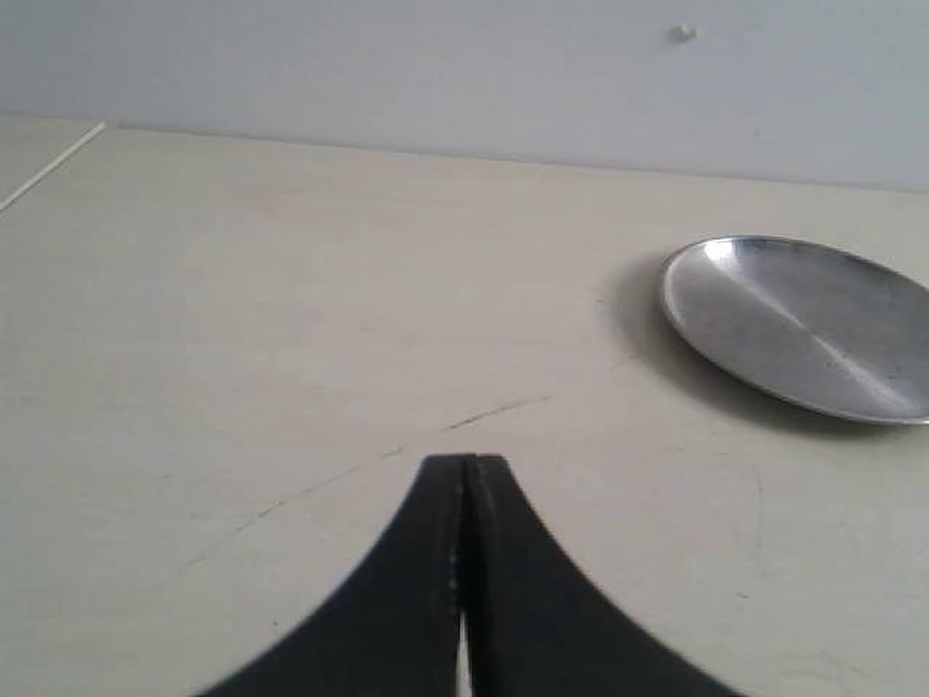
Input: Left or right: where is the plate located at <806, 324> relative to the jaws?
Output: right
Input: Would the hand remain short of the plate located at <806, 324> following a 20 centimeters forward move along its axis? (Y/N)
Output: Y.
